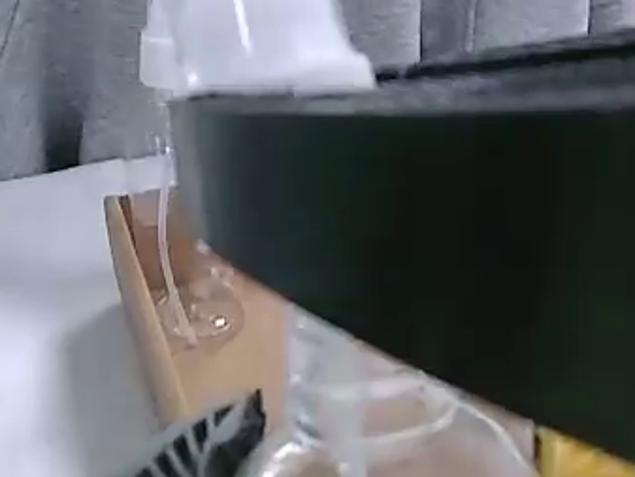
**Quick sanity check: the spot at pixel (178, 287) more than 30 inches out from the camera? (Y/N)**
N

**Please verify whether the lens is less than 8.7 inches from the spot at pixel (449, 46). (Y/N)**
N

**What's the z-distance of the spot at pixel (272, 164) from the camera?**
That's 2.8 inches.

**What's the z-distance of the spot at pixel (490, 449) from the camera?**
About 4.1 inches from the camera.

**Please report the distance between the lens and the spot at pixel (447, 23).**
I'd estimate 20.5 inches.

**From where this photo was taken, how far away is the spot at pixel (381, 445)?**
It's 4.0 inches away.

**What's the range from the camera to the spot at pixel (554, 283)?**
It's 2.1 inches away.

